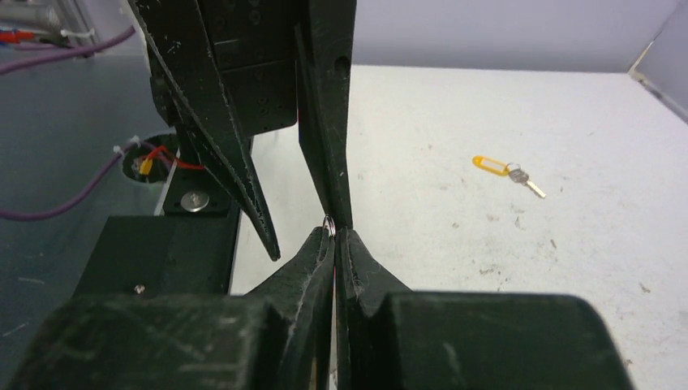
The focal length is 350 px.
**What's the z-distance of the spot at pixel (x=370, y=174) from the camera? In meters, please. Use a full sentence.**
The spot at pixel (x=370, y=174) appears at a camera distance of 0.447 m.

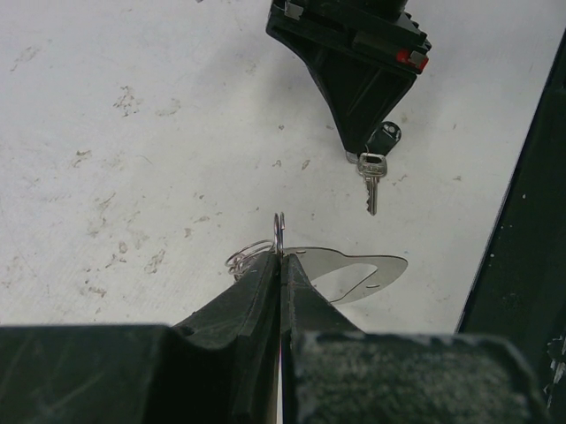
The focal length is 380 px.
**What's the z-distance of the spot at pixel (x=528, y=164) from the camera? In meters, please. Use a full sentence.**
The spot at pixel (x=528, y=164) appears at a camera distance of 0.305 m.

